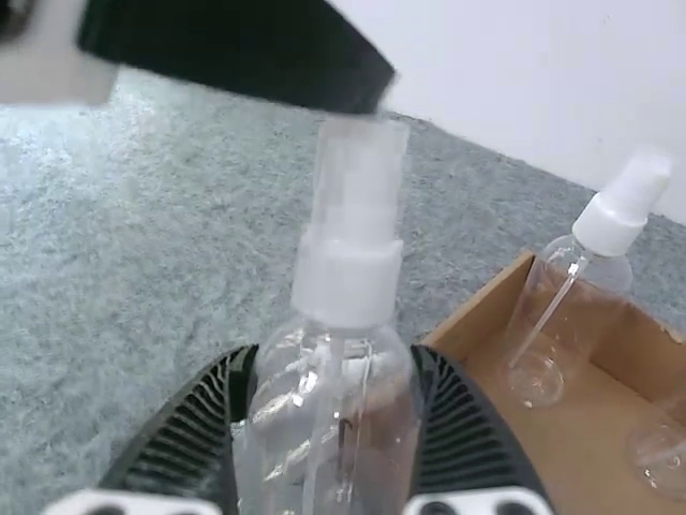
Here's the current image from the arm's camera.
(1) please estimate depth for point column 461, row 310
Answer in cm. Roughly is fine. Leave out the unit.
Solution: 26
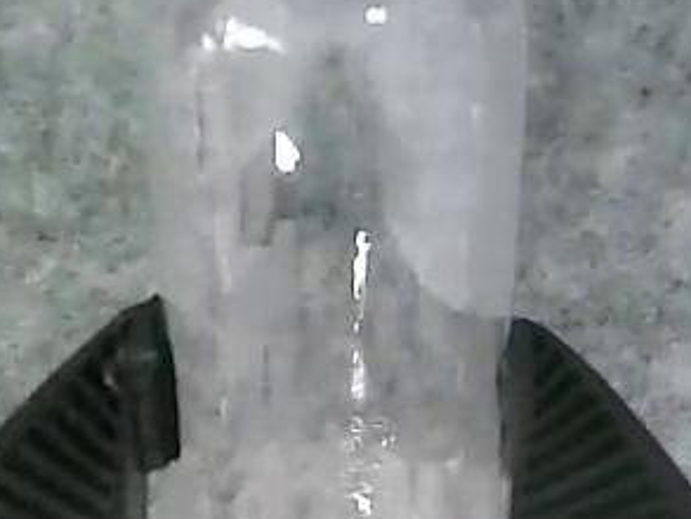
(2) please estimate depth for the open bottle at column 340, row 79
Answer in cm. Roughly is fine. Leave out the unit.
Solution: 12
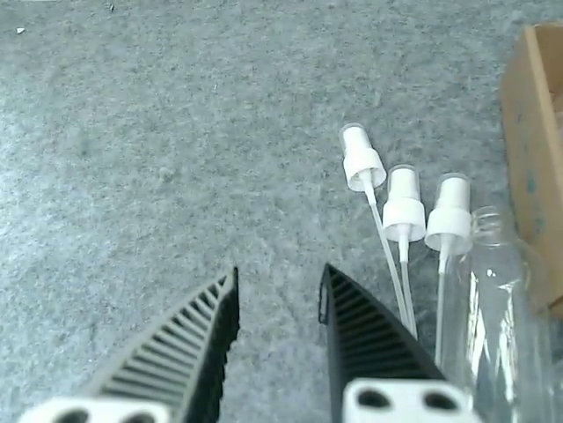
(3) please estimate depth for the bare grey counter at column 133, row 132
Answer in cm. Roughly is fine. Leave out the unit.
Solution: 33
